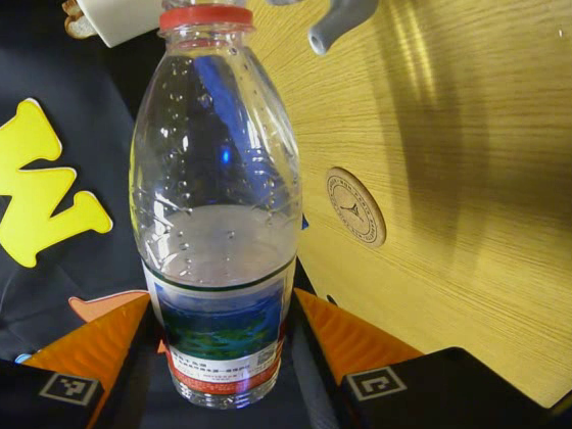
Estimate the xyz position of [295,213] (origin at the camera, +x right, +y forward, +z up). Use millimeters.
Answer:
(3, 111, 0)

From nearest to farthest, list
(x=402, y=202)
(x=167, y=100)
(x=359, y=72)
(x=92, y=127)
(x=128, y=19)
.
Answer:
(x=167, y=100)
(x=359, y=72)
(x=402, y=202)
(x=128, y=19)
(x=92, y=127)

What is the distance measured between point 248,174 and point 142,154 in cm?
3.3

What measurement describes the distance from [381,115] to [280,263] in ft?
0.435

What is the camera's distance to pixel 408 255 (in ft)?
0.845

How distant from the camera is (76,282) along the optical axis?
588mm

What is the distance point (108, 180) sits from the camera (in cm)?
52.2

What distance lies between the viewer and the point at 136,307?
12.5 centimetres

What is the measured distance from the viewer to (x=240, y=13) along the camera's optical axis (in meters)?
0.083

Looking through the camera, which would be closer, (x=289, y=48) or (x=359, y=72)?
(x=359, y=72)

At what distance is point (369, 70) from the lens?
170mm

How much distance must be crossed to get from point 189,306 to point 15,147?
59.6 centimetres

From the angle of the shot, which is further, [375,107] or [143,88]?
[143,88]

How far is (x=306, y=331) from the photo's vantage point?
0.120 m

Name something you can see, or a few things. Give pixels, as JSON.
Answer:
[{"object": "water bottle", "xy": [215, 197]}, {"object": "table", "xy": [493, 125]}, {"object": "small round wooden coaster", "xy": [355, 205]}]

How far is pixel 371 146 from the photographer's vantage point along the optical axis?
22.3 centimetres

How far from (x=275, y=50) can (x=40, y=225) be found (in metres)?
0.568

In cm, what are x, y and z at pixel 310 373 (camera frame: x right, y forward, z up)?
(1.1, 10.2, -6.3)
